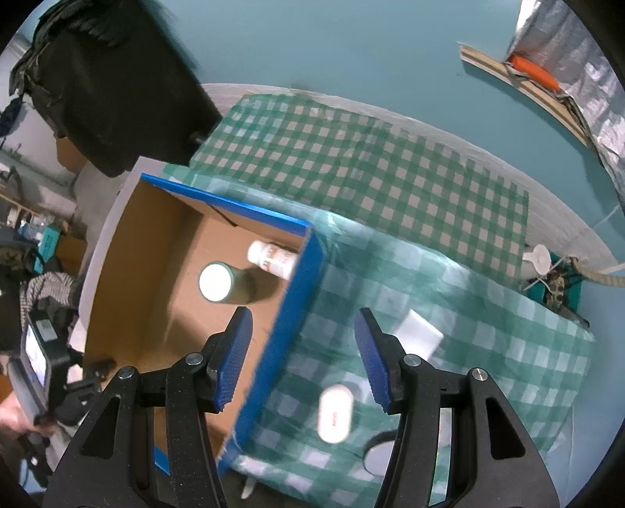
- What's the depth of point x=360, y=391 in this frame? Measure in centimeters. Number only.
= 23.6
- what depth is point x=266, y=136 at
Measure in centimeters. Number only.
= 75.3
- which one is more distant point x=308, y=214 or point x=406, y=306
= point x=308, y=214
